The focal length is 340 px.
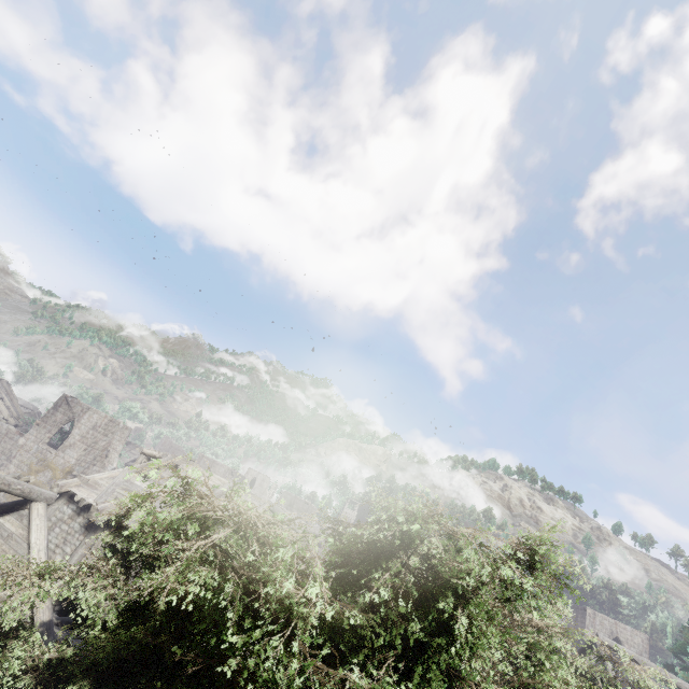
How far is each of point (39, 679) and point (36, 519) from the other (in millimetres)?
7171

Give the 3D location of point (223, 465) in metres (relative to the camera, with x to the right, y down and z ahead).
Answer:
(-18.18, 18.18, 51.72)

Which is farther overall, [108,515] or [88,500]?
[88,500]

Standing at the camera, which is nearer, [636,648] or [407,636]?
[407,636]

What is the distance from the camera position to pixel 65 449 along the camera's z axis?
2945cm

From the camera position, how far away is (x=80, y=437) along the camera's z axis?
29.9m

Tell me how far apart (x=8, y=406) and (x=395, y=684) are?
5039cm

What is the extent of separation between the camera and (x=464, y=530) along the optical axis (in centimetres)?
410

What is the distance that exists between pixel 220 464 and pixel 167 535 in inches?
2116

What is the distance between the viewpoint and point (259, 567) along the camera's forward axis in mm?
5863

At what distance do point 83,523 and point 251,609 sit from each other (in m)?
15.8

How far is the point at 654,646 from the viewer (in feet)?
203

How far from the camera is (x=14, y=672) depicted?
6.47 metres

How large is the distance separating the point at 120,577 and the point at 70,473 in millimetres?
27509

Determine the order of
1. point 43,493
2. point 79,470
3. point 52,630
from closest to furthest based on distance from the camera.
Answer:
point 52,630, point 43,493, point 79,470

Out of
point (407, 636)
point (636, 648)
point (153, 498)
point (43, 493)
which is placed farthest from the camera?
point (636, 648)

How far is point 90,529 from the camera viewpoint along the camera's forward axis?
47.9 feet

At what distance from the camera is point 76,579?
7.20 meters

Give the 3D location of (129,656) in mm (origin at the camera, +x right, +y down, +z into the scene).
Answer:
(-3733, 5418, 5988)

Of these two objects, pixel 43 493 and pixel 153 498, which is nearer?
pixel 153 498

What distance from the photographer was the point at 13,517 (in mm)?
11961

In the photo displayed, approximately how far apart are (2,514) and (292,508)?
130 ft

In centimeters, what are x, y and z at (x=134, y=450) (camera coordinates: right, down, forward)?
(-3358, 1692, 5497)
